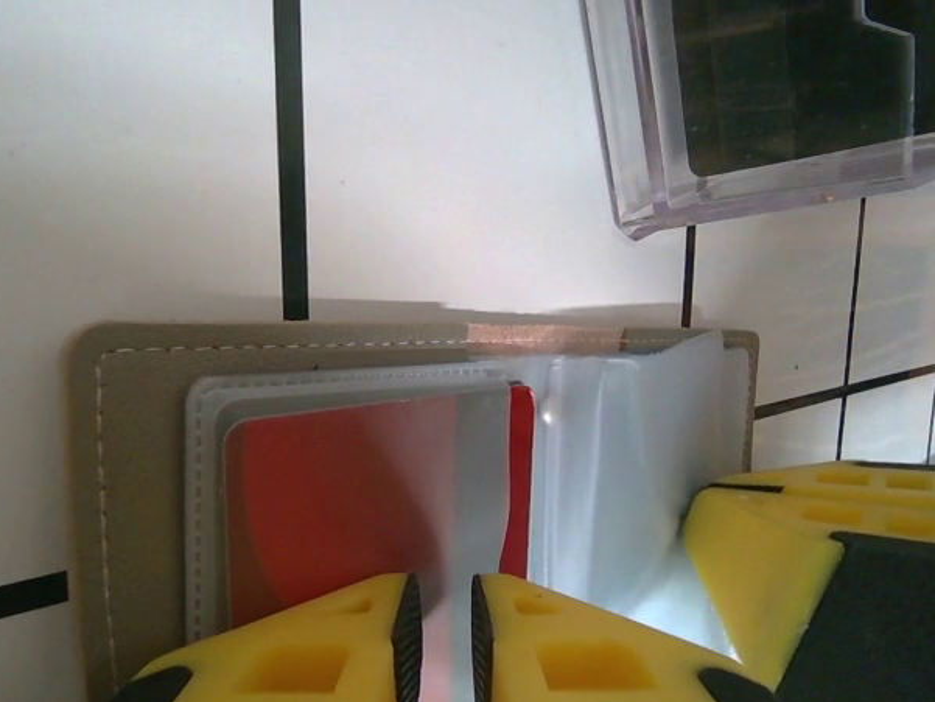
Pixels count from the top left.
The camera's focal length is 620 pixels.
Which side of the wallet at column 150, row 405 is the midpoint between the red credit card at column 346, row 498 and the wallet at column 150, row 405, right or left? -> right
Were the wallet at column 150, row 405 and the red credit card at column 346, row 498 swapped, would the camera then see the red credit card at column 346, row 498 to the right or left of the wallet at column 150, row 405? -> left
